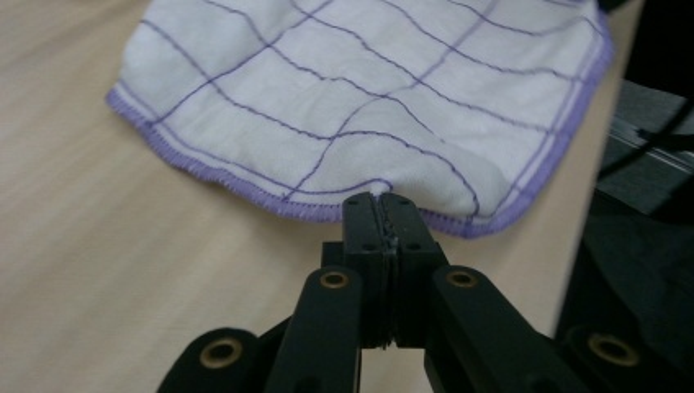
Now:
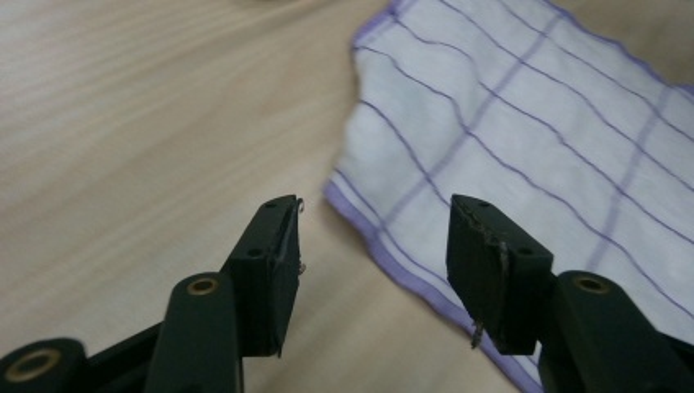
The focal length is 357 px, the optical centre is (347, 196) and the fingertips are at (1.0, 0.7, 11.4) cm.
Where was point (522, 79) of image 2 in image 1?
[342, 1]
